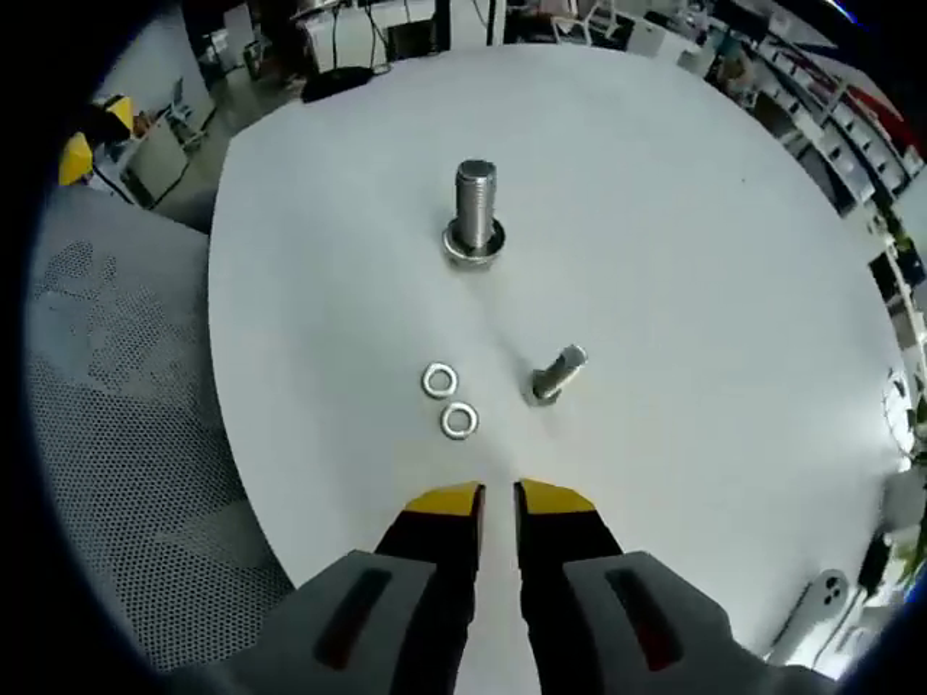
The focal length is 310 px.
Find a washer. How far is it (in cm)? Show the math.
Location: (455, 406)
Edges: (459, 401), (459, 439)
Span in the image = 439 - 401 = 38 px
True span ≈ 1.9 cm
Depth = focal length * true span / span in the image = 310 * 1.9 / 38 = 15.5 cm
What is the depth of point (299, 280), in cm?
18.1
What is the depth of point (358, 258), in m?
0.188
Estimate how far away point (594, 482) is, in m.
0.145
